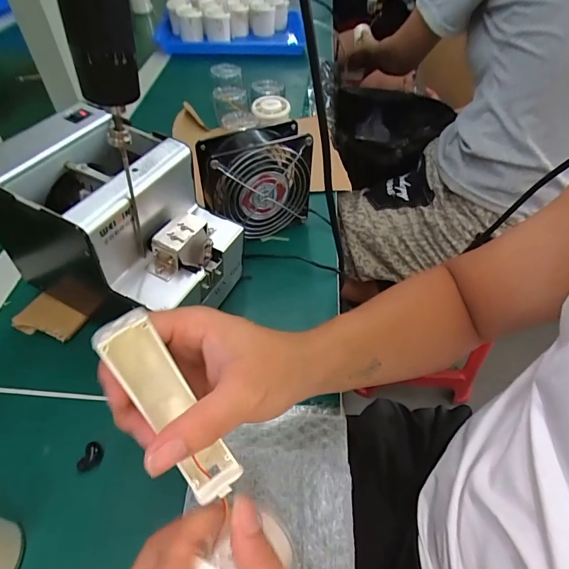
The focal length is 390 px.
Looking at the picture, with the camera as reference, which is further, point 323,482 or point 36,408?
point 36,408

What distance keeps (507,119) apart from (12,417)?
2.429ft

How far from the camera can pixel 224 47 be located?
0.893m

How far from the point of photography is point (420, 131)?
0.861 m

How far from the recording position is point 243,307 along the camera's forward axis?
0.441 m

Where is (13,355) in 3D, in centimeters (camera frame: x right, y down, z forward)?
(-25.4, 6.7, 36.5)

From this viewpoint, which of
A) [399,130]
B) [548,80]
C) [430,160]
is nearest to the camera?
[548,80]

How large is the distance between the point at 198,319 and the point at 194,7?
3.298 feet

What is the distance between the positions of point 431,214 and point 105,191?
0.625m

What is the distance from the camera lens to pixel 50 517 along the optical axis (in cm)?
29.8

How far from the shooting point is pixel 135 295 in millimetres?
313

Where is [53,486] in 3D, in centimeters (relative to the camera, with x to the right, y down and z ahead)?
(-18.0, 15.8, 30.4)

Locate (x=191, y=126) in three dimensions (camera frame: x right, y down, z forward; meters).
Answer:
(-0.152, -0.259, 0.639)

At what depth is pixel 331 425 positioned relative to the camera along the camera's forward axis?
13.16 inches

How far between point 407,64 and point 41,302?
0.906m

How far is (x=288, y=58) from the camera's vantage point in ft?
3.064

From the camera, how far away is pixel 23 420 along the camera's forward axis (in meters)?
0.339

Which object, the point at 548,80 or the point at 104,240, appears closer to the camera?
the point at 104,240

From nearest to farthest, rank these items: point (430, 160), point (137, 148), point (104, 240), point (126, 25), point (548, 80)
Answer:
point (126, 25) < point (104, 240) < point (137, 148) < point (548, 80) < point (430, 160)

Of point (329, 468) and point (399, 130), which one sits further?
point (399, 130)

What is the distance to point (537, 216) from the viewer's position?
0.311 m

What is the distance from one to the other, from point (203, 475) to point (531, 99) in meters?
0.666
